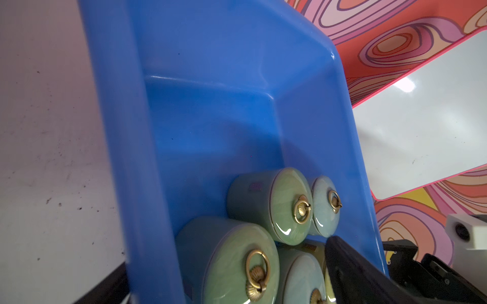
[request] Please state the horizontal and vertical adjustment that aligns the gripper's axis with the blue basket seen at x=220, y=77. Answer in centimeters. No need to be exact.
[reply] left 3, up 7
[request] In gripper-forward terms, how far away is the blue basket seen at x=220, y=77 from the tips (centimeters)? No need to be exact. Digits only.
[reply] 19
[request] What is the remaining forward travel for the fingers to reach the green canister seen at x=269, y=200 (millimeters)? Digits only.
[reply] 70
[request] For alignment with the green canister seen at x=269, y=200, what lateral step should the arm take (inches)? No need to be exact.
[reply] right 1
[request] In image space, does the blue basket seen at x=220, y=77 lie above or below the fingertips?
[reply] above
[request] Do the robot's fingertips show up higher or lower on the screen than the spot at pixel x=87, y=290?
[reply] higher
